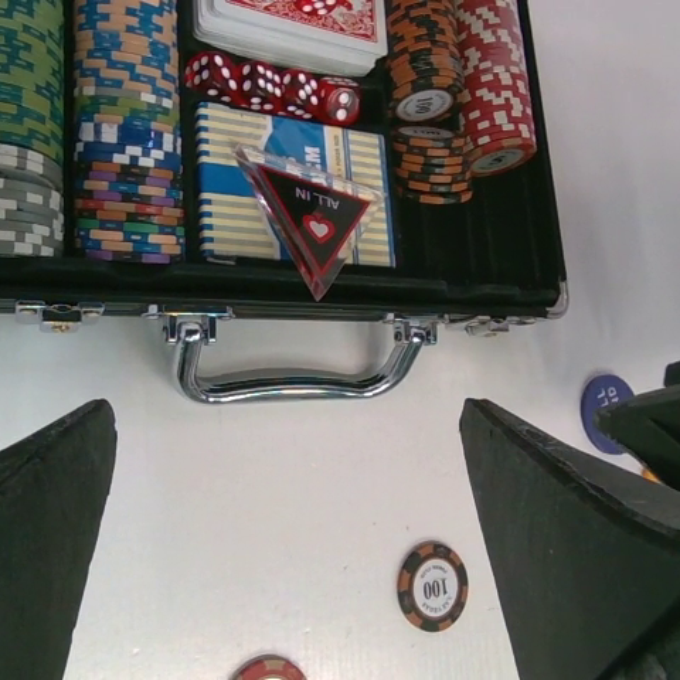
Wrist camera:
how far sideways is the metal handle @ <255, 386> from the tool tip Probably 0.6 inches to the left.
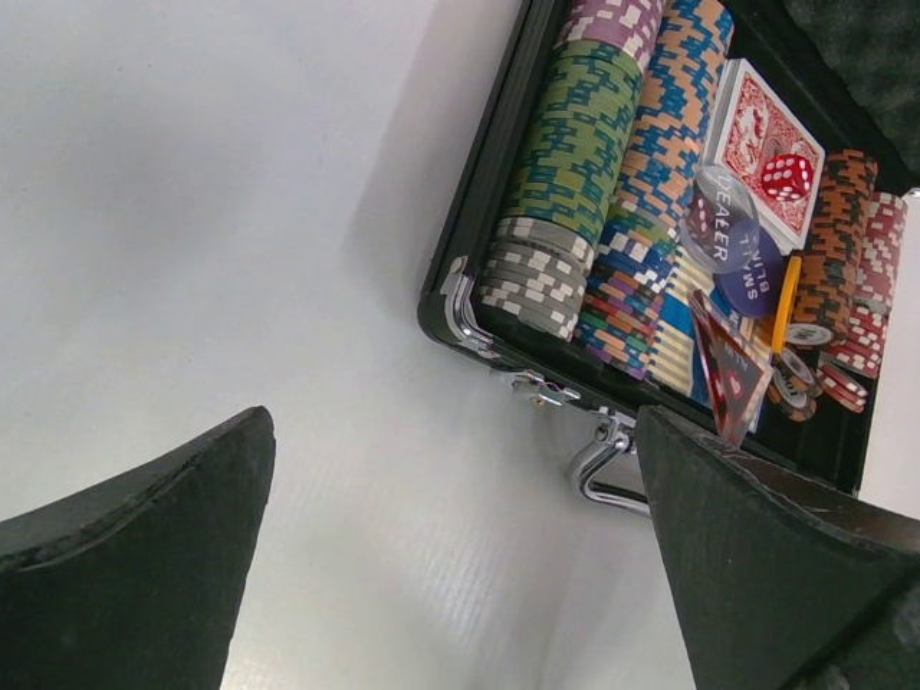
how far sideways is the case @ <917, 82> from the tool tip Probably 9.7 inches to the right.
